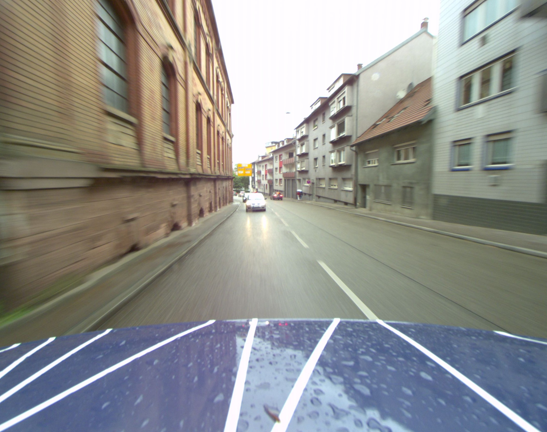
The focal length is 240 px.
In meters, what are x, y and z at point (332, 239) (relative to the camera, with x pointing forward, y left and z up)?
(8.82, -2.02, -0.81)

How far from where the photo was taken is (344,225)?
41.7 ft

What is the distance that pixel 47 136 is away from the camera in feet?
10.3

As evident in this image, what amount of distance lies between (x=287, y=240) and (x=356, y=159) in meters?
15.7

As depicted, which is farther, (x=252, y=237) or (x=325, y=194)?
(x=325, y=194)

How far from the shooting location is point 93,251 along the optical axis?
439cm

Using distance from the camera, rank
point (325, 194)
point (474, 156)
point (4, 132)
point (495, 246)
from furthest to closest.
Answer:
1. point (325, 194)
2. point (474, 156)
3. point (495, 246)
4. point (4, 132)

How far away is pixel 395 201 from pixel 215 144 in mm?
13153

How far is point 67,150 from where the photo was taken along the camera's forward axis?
3601 mm

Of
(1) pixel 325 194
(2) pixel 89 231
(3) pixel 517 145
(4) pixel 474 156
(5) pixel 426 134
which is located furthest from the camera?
(1) pixel 325 194

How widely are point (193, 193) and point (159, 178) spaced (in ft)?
14.4

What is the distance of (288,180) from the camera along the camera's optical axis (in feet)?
168

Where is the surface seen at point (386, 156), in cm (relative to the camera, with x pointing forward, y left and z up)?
(1698, -760, 414)

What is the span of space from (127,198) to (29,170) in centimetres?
278

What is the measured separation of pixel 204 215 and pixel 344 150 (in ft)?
49.7

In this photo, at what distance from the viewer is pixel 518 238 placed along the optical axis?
8.66m

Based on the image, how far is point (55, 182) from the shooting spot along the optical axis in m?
3.19

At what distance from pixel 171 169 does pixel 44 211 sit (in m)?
5.93

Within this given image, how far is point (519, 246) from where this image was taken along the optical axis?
785cm

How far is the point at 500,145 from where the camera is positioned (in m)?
9.50

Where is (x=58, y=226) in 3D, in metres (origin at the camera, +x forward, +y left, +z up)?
(3.32, 3.14, -0.15)

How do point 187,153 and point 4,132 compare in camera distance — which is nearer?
point 4,132

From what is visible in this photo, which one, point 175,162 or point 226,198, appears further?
point 226,198
